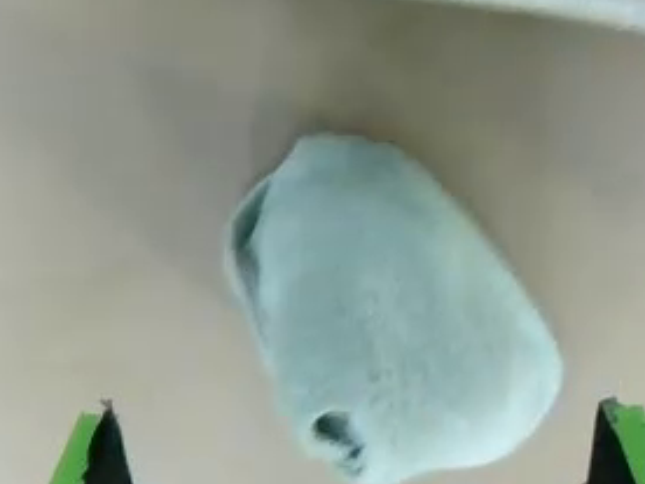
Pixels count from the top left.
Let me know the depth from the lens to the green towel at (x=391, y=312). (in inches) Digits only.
8.9
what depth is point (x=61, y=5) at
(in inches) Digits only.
13.2
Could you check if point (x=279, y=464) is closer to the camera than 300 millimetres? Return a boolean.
false
